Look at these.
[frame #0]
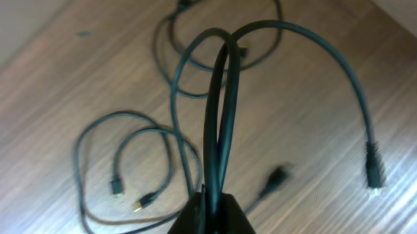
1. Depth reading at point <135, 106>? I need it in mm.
Around 413 millimeters
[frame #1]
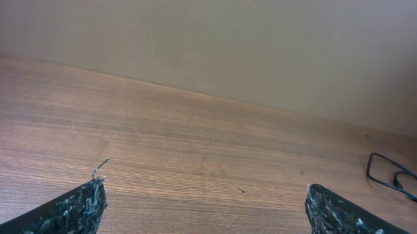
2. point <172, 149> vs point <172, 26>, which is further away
Point <172, 26>
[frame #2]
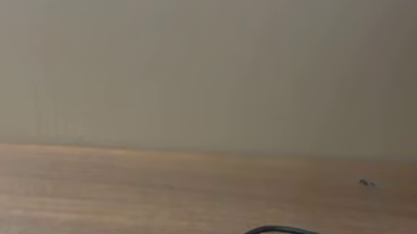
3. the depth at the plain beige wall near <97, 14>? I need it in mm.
Around 575 millimeters
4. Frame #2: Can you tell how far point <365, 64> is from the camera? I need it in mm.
Around 599 millimeters
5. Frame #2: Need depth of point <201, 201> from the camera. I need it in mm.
Around 516 millimeters
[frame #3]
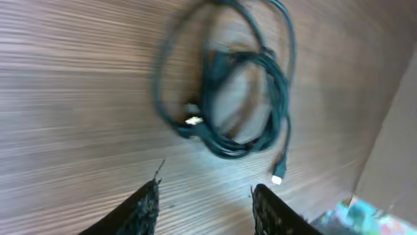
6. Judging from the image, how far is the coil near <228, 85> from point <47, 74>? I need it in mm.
Around 174 millimeters
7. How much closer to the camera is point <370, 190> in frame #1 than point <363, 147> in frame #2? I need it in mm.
196 millimeters
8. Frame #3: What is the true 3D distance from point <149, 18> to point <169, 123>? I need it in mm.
Around 101 millimeters
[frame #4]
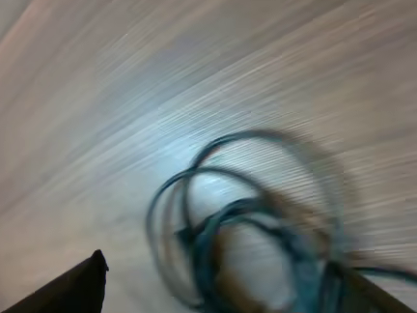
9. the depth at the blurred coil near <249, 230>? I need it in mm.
Around 277 millimeters
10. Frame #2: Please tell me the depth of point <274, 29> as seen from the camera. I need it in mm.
Around 584 millimeters
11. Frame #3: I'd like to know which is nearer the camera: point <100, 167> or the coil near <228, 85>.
Point <100, 167>
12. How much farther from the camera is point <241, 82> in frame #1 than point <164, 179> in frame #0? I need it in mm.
234 millimeters
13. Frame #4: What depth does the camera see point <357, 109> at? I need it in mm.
Around 218 millimeters
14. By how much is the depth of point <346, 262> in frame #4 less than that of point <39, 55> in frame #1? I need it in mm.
309 millimeters
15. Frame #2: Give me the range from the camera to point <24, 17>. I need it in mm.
Around 575 millimeters
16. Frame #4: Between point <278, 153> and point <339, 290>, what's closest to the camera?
Point <339, 290>
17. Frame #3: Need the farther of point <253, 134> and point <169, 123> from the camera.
Point <253, 134>
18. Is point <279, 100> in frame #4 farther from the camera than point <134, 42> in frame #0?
No
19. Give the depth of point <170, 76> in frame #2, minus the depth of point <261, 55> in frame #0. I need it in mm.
196 millimeters
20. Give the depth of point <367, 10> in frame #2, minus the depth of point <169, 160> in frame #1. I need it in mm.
220 millimeters
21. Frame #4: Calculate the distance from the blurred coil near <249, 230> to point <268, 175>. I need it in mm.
Around 54 millimeters
